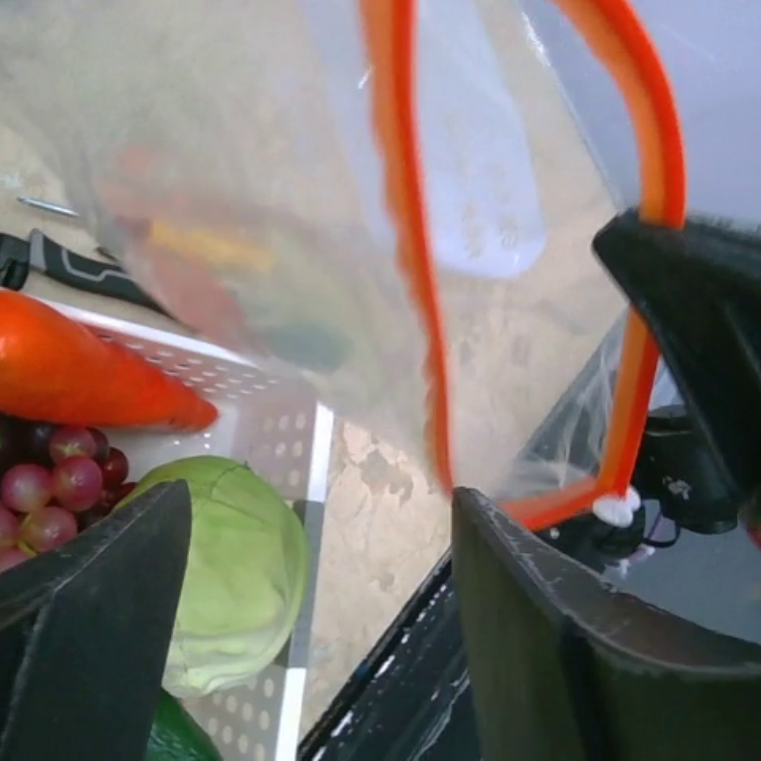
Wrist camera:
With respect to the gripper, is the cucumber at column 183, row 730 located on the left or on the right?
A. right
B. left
B
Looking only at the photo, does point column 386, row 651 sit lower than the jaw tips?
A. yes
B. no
A
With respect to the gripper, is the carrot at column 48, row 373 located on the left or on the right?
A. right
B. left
B
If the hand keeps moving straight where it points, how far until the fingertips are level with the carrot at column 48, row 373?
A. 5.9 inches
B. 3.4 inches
B
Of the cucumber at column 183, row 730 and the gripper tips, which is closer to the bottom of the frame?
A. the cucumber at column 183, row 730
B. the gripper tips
A
